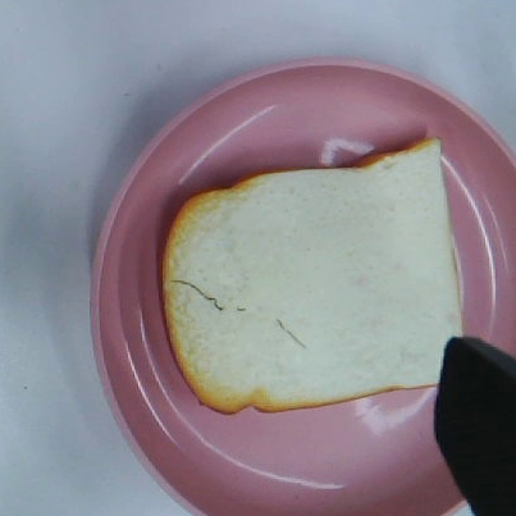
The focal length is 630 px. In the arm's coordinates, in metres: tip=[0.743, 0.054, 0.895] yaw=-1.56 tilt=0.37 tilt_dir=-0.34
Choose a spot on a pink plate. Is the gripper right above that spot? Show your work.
Pink plate: pixel (346, 478)
Spot straight below the gripper: (134, 287)
Error right in the picture ≈ 0.098 m
Error up in the picture ≈ -0.088 m
Picture right, in the arm's axes = (cos(yaw), sin(yaw)) = (cos(-1.56), sin(-1.56)) = (0.011, -1.000)
Picture up, in the arm's axes = (-sin(yaw), cos(yaw)) = (1.000, 0.011)
Move = error right × picture right + error up × picture up = 0.098 × (0.011, -1.000) + (-0.088) × (1.000, 0.011) = (-0.087, -0.099) m
Goal = tip + move = (0.743, 0.054) + (-0.087, -0.099) = (0.656, -0.045) m
Length of the move = √((-0.087)² + (-0.099)²) = 0.132 m
Lined up (within 0.02 m)? 0.132 ≥ 0.02, so no
